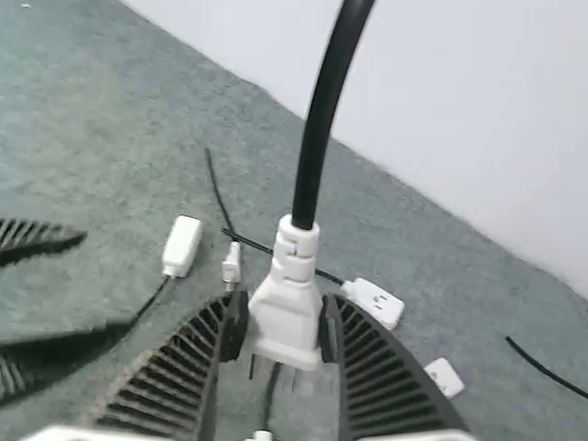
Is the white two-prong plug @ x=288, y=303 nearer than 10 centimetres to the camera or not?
no
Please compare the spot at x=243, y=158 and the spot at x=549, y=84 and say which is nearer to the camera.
the spot at x=549, y=84
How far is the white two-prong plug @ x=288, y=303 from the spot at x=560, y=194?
42.9 centimetres
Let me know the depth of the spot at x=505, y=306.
47.1 centimetres
